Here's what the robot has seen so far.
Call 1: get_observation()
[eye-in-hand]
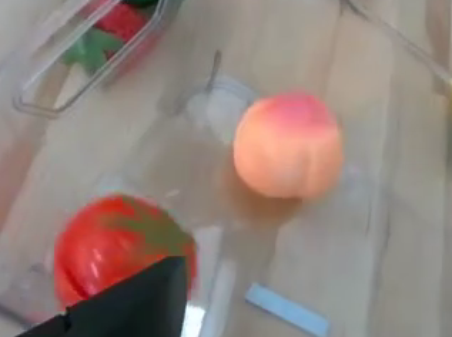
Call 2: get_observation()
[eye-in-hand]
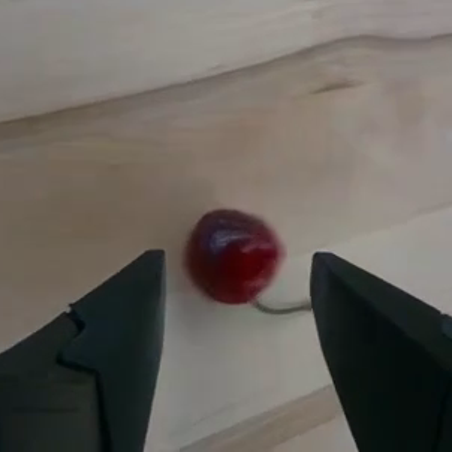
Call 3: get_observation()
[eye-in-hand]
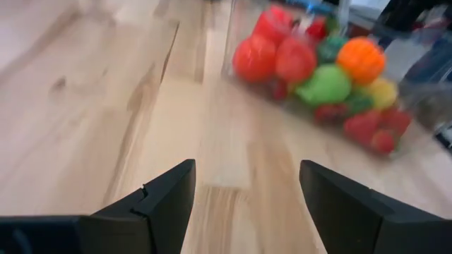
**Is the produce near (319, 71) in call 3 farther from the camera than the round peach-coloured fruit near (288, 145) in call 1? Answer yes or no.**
yes

